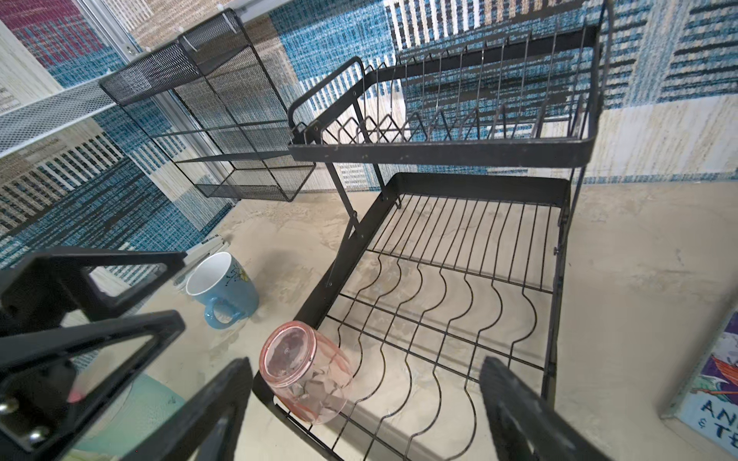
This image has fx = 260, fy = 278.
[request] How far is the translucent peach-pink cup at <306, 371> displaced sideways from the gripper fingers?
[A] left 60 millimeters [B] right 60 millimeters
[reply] A
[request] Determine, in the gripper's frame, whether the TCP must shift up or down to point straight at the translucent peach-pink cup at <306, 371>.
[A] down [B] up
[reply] A
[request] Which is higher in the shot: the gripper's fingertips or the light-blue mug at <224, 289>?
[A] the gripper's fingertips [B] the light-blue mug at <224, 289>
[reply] B
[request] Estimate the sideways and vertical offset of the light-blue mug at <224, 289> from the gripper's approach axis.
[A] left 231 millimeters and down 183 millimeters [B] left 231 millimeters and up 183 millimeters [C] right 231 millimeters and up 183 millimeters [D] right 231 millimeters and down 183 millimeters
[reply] A
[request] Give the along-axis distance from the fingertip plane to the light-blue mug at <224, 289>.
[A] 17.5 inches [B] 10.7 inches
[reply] B
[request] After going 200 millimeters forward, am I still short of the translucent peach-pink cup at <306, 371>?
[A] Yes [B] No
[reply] B
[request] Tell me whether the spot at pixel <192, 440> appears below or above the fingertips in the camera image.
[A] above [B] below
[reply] B
